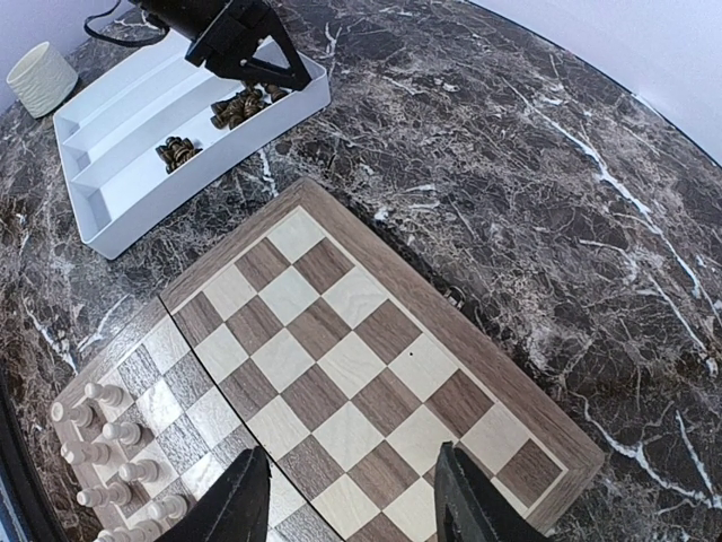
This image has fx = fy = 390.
### How far would I have to move to get from the surface at (x=534, y=153) to the surface at (x=261, y=367) in a straight line, in centimetres? Return JSON.
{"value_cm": 28.0}

### Which is nearer to the camera, would you say: the surface at (x=149, y=221) or the surface at (x=261, y=367)? Return JSON.
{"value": "surface at (x=261, y=367)"}

### Is the surface at (x=465, y=90) farther from the camera than the surface at (x=508, y=344), or is it the other way around? Return JSON.
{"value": "surface at (x=465, y=90)"}

### Please verify whether the lens is less than 20 centimeters from the surface at (x=323, y=90). Return JSON.
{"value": false}

### What's the z-distance of the surface at (x=436, y=156) from the camera, in centimetres? Return JSON.
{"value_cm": 31.1}

